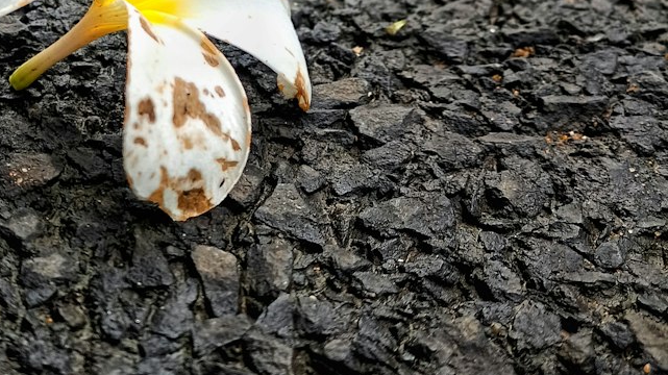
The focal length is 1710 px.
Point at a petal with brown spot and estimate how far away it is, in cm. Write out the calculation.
Position in the image: (180, 122)
Opposite edges: (165, 24), (197, 214)
Size in the image = √((197 - 165)² + (214 - 24)²) = 193 px
True size ≈ 2.8 cm
Distance = focal length × true size / size in the image = 1710 × 2.8 / 193 = 24.8 cm
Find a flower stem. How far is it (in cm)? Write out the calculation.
Position in the image: (71, 43)
Opposite edges: (9, 83), (124, 5)
Size in the image = √((124 - 9)² + (83 - 5)²) = 139 px
True size ≈ 2.2 cm
Distance = focal length × true size / size in the image = 1710 × 2.2 / 139 = 27.1 cm
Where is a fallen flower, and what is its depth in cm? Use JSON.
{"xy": [144, 4], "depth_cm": 26.3}
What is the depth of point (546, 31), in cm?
30.7
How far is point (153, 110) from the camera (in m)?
0.242
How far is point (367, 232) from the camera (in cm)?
26.3
